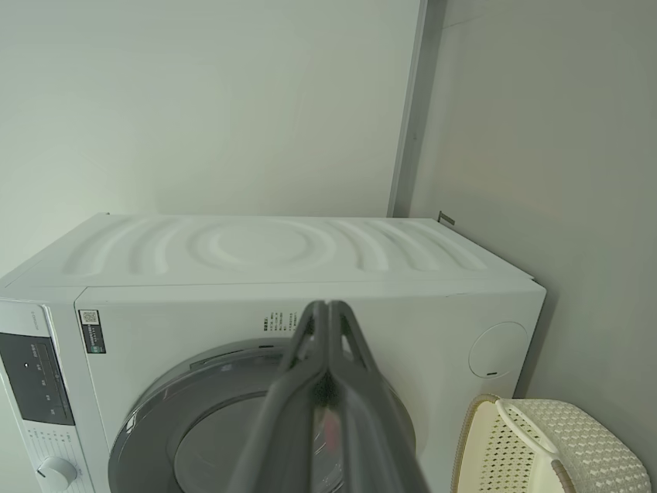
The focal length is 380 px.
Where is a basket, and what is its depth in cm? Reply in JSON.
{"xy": [559, 450], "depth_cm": 40.8}
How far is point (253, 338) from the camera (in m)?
0.484
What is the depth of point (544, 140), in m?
0.590
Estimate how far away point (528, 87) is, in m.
0.624
